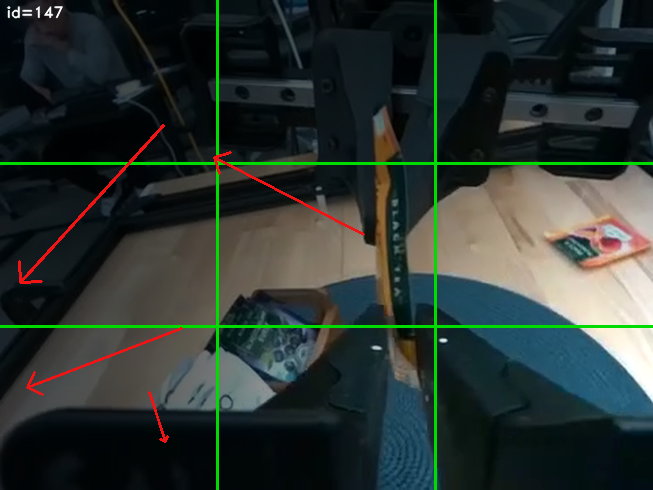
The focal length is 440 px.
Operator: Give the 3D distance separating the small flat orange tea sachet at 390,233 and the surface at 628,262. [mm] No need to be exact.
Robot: Roughly 384 millimetres.
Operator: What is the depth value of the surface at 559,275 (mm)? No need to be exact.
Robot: I'd estimate 399 millimetres.
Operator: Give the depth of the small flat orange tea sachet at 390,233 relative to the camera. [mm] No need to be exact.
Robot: It's roughly 115 millimetres from the lens.
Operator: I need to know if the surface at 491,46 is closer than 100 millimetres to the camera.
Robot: Nope.
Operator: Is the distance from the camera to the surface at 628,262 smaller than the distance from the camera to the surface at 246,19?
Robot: Nope.
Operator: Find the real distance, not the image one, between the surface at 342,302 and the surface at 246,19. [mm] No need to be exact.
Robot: About 301 millimetres, straight-line.
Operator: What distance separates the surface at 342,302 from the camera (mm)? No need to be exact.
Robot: Around 437 millimetres.
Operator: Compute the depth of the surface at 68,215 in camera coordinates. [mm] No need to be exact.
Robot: Approximately 2959 millimetres.
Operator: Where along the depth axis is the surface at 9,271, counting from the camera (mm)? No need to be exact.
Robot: Around 2494 millimetres.
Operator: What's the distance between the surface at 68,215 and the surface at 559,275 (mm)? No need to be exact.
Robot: About 3189 millimetres.
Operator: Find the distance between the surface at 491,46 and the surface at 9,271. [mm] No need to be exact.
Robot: ~2950 millimetres
